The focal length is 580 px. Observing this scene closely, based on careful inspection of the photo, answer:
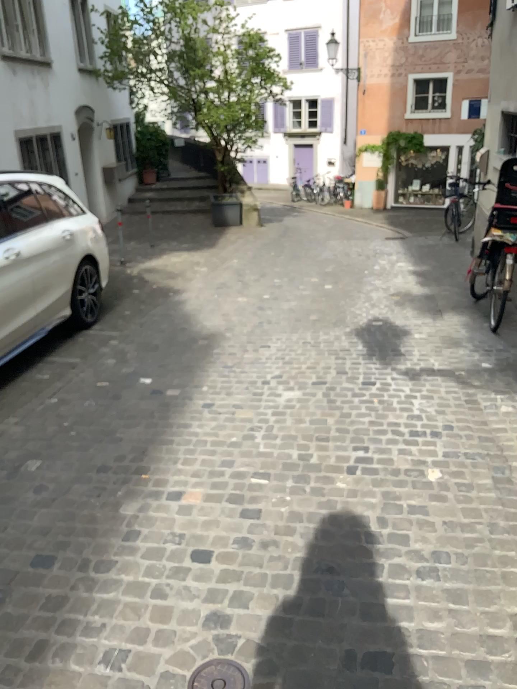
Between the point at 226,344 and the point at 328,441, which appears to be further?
the point at 226,344

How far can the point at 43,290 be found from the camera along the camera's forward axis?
14.8ft

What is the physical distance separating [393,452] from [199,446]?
1042 mm

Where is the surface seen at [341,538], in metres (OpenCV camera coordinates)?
(0.35, 0.82, 2.37)

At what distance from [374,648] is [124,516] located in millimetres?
1226

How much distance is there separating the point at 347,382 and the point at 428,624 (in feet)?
7.04

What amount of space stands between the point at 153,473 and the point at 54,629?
101 centimetres

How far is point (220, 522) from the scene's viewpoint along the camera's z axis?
251 centimetres

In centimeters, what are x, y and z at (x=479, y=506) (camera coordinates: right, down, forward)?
(97, 74, 253)

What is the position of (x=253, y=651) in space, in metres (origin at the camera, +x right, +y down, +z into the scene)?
(-0.01, 1.01, 1.85)

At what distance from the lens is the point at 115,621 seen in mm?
1991

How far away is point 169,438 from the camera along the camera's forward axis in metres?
3.29

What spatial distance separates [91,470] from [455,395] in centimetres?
225

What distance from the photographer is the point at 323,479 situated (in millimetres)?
2807

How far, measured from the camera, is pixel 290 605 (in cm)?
203

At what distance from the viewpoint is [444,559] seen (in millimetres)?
2217

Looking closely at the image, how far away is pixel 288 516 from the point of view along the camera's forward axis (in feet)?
8.28

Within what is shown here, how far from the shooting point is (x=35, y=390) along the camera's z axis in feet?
13.4

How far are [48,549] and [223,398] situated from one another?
1.64m
